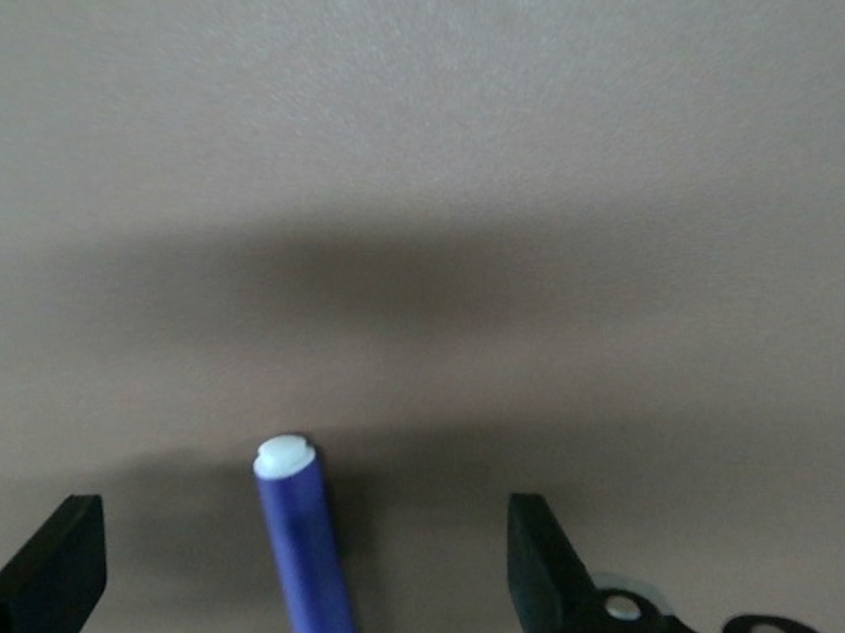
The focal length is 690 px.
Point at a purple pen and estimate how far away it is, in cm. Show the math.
Position in the image: (304, 549)
Edges: (274, 561), (336, 548)
Size in the image = √((336 − 274)² + (561 − 548)²) = 63 px
Real size ≈ 1.6 cm
Depth = focal length × real size / size in the image = 690 × 1.6 / 63 = 17.5 cm
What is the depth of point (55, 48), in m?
0.159
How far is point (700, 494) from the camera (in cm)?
16.7
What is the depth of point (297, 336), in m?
0.167
